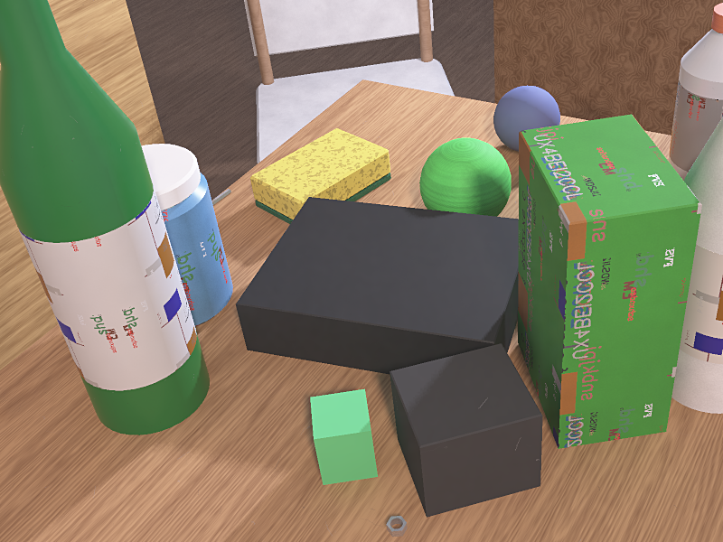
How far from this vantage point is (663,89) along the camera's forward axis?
1.108m

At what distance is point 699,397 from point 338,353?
0.221 m

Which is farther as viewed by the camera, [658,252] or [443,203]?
[443,203]

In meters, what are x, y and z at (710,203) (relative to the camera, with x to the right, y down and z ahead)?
(0.175, -0.034, 0.440)

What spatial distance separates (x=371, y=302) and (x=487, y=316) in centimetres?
7.5

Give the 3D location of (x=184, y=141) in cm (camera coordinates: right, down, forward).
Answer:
(-57.6, -42.3, 286.1)

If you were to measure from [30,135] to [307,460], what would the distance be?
239mm

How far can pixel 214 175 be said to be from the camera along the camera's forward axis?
266.7cm

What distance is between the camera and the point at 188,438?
1.784 feet

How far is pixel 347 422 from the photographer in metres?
0.487

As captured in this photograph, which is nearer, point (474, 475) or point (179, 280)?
point (474, 475)

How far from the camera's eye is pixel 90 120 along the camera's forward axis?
0.440 metres

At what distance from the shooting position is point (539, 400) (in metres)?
0.538

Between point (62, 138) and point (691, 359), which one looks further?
point (691, 359)

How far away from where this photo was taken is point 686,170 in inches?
27.22

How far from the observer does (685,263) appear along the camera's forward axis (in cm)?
43.2

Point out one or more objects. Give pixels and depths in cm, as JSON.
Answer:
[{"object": "sponge", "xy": [321, 173], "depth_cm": 71.8}, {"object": "box", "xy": [467, 429], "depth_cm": 44.9}]

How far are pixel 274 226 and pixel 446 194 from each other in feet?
0.506
